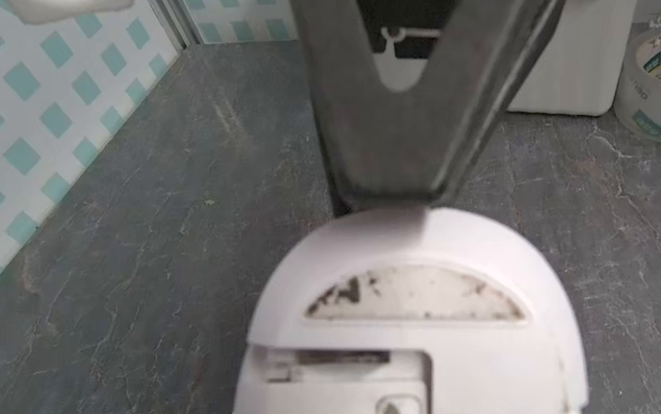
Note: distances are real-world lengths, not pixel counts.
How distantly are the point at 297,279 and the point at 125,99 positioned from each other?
74.4 centimetres

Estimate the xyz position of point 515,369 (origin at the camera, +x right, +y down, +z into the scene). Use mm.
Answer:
(28, 23, 66)

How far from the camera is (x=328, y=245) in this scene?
76mm

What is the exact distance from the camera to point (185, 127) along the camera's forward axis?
0.639 m

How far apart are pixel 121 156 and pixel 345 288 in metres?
0.617

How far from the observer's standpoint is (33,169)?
2.069 feet

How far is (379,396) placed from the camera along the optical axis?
2.64 inches

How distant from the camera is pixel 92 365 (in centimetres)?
42.6

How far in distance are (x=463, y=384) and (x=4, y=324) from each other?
54.1cm

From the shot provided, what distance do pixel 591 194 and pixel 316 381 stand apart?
38.5cm

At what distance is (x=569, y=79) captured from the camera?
422 millimetres

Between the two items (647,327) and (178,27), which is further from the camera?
(178,27)

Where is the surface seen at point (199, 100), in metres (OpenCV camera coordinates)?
(-0.162, -0.125, 0.671)

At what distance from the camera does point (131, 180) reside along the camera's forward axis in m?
0.594

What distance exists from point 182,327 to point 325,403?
1.259ft

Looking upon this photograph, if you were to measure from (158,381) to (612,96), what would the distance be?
1.516 feet

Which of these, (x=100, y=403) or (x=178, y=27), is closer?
(x=100, y=403)

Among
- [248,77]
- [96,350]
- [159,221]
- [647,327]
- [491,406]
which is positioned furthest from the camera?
[248,77]

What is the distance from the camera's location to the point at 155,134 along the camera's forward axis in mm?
648

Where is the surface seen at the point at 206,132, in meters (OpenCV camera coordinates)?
(-0.142, -0.079, 0.616)

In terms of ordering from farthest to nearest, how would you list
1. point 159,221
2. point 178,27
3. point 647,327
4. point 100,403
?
point 178,27 > point 159,221 > point 100,403 > point 647,327

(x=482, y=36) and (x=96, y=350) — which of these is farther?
(x=96, y=350)

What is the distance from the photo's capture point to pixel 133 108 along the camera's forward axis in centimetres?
76.0
